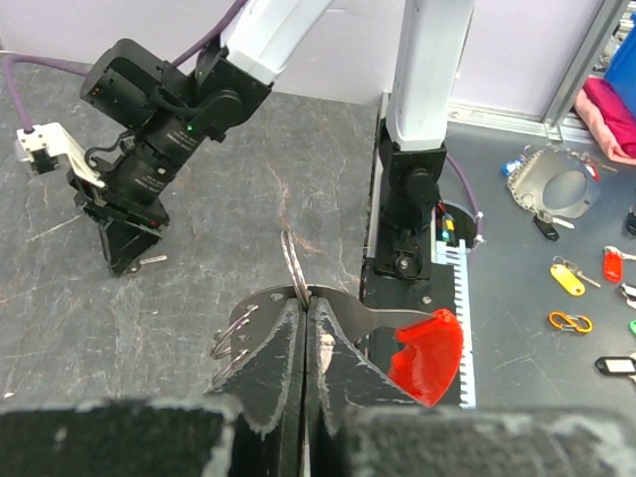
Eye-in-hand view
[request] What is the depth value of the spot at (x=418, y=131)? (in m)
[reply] That's 0.522 m.
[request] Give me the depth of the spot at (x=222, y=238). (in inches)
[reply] It's about 24.6 in away.
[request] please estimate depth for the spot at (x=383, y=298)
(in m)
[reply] It's 0.583 m away.
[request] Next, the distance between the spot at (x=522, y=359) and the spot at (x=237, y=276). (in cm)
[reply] About 34.0 cm apart.
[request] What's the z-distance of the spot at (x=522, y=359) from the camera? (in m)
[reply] Roughly 0.549 m from the viewpoint.
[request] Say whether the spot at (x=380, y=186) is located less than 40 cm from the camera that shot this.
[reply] no
